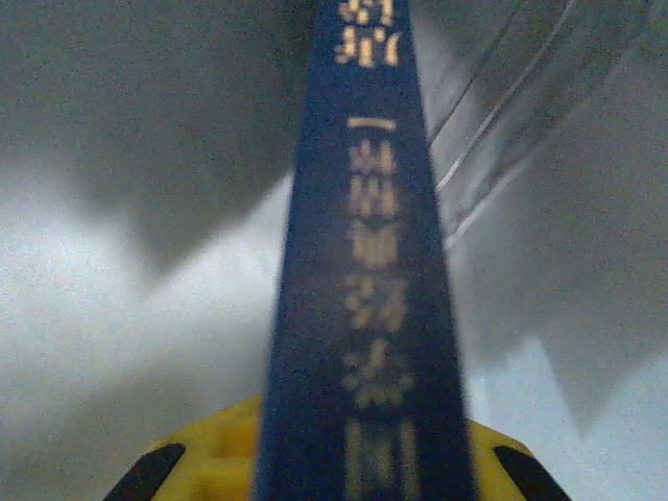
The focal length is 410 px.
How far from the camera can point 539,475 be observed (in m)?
0.056

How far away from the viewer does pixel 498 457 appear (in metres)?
0.060

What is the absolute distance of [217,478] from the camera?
0.056 meters

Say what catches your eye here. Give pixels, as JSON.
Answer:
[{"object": "book", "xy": [360, 262]}]

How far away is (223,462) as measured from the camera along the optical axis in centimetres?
5.9

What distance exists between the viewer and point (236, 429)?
0.069 metres

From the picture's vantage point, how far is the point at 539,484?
55mm

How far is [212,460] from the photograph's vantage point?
5.9 centimetres

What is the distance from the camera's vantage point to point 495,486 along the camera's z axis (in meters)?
0.054
